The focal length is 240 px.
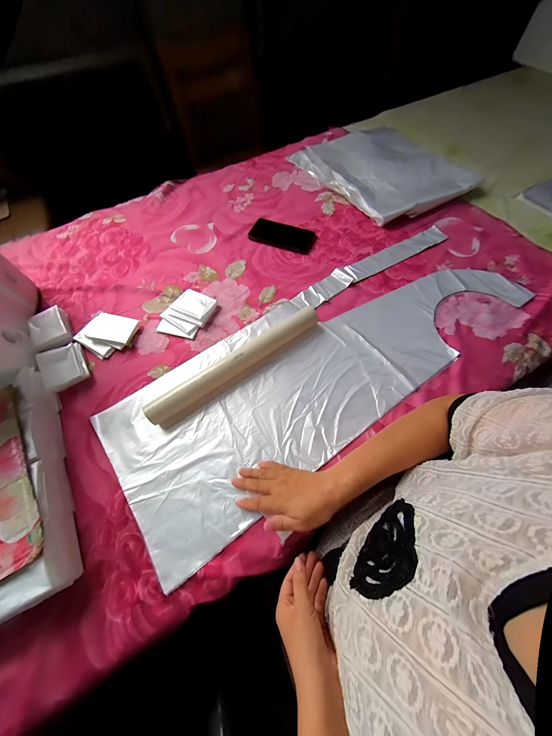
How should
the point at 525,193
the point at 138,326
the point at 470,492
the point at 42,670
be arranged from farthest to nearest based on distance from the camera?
the point at 525,193
the point at 138,326
the point at 42,670
the point at 470,492

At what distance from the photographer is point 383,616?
0.199 meters

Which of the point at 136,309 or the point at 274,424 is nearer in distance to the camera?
the point at 274,424

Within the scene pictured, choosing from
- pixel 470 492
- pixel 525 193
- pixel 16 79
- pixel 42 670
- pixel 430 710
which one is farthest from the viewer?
pixel 16 79

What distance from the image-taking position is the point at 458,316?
0.500m

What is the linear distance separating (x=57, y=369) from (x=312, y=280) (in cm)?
54.0

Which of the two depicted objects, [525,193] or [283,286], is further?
[525,193]

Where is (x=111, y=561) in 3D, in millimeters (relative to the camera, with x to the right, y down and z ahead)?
(-234, 276, 347)

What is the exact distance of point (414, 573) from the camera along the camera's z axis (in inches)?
8.25

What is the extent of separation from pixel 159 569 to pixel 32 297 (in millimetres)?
610

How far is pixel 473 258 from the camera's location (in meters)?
0.568

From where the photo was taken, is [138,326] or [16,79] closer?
[138,326]

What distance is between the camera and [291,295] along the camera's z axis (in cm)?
55.8

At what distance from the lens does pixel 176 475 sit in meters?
0.396

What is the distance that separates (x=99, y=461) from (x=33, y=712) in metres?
0.285

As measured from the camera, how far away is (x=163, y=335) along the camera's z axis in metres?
0.515

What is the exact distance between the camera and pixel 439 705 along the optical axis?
0.465 feet

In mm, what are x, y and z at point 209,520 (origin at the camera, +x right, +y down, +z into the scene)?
(-100, 230, 364)

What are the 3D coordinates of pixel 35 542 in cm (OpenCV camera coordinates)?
(-30.3, 22.1, 30.8)

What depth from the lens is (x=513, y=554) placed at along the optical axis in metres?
0.165

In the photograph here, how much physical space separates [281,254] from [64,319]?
50.5cm

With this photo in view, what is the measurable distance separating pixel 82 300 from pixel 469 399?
75.1 centimetres

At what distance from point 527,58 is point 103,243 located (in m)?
1.853
